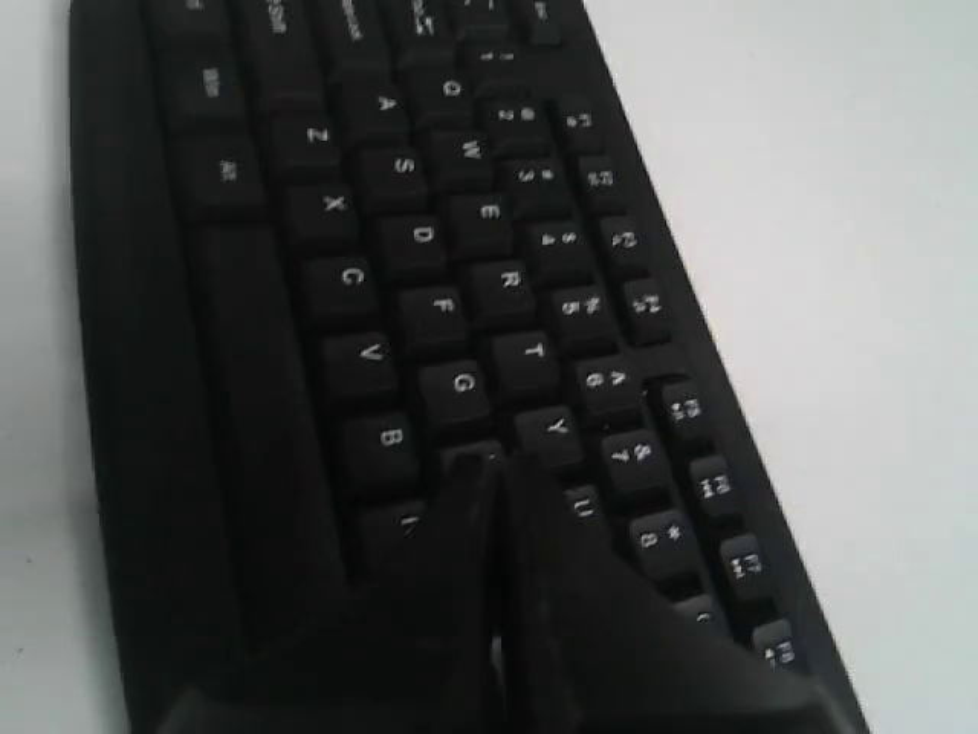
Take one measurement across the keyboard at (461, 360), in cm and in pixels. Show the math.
Physical span: about 14.4 cm
Edges: (85, 366), (716, 357)
Span in pixels = sqrt((716 - 85)^2 + (366 - 357)^2) = 631 px
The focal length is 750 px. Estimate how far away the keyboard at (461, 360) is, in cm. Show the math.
Depth = focal length * physical span / span in pixels = 750 * 14.4 / 631 = 17.1 cm
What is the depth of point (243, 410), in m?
0.146
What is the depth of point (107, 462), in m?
0.141
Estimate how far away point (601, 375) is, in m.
0.176
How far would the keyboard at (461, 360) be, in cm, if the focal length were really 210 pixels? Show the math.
Depth = focal length * physical span / span in pixels = 210 * 14.4 / 631 = 4.8 cm
